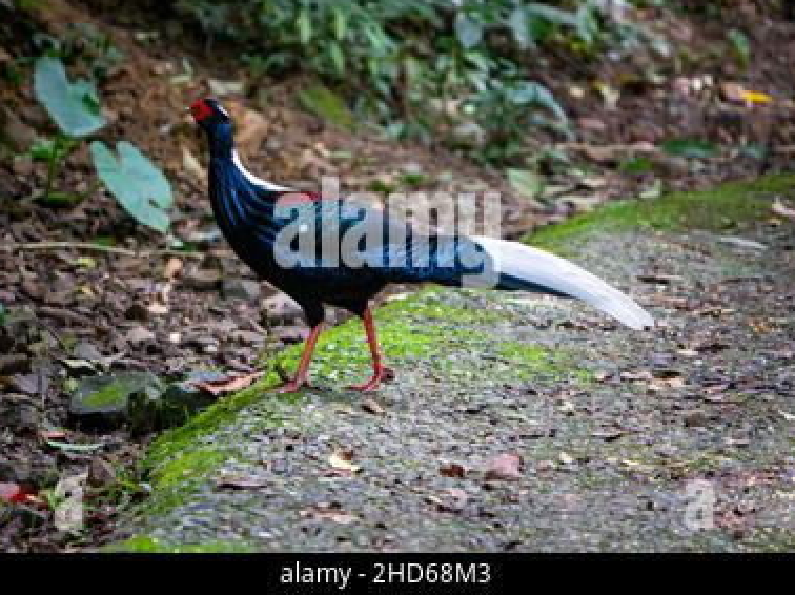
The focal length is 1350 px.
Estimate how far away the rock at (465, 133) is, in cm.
691.0
